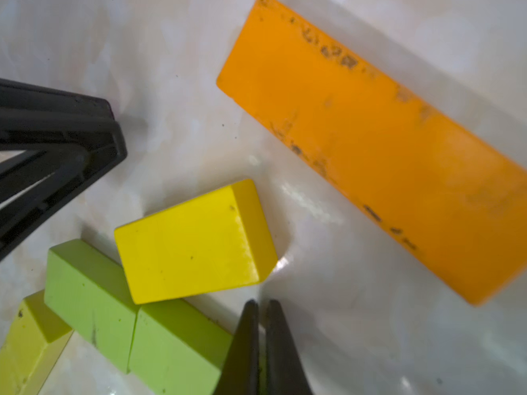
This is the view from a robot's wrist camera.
Q: Teleop here — fingers closer to the short yellow block at pixel (195,241) or the orange bar at pixel (401,147)?
A: the short yellow block
Q: teleop check: sideways distance from claw to the lime green bars at pixel (92,302)? Roughly is fine.
A: 79 mm left
Q: How much further along its pointing direction must the tool tip go to reach the level of the lime green bars at pixel (92,302)? Roughly is fine.
A: about 18 mm
